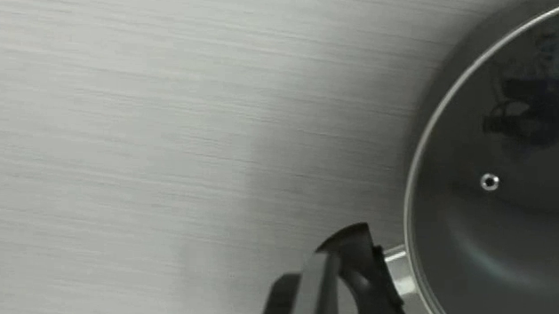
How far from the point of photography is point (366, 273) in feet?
1.25

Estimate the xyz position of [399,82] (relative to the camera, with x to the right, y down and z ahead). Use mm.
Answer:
(83, -52, 449)

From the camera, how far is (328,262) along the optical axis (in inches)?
5.89

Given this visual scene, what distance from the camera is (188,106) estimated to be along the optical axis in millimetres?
485

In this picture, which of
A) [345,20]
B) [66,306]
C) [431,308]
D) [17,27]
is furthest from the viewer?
[66,306]

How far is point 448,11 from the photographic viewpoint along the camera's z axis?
42.7 cm

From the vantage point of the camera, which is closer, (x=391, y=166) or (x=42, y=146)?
(x=391, y=166)

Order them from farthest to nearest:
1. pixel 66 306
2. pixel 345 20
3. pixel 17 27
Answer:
1. pixel 66 306
2. pixel 17 27
3. pixel 345 20

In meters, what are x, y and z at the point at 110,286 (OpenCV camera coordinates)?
(-0.133, 0.105, 0.548)

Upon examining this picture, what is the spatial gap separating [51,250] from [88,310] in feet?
0.19

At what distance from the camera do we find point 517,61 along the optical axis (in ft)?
1.08

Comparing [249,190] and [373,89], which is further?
[249,190]

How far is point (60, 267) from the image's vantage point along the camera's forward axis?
55.1 cm

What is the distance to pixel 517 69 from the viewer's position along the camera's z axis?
1.083 feet

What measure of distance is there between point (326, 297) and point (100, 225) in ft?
1.39

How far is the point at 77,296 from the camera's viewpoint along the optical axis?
0.56 meters

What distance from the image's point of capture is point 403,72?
0.45 m

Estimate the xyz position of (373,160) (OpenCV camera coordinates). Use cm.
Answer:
(6.8, 0.2, 47.0)

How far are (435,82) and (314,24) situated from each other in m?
0.10

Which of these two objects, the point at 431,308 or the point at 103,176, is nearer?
the point at 431,308

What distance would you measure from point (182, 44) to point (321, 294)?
36.2 cm

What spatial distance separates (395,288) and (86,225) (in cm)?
26.2

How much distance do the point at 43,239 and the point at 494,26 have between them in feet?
1.25
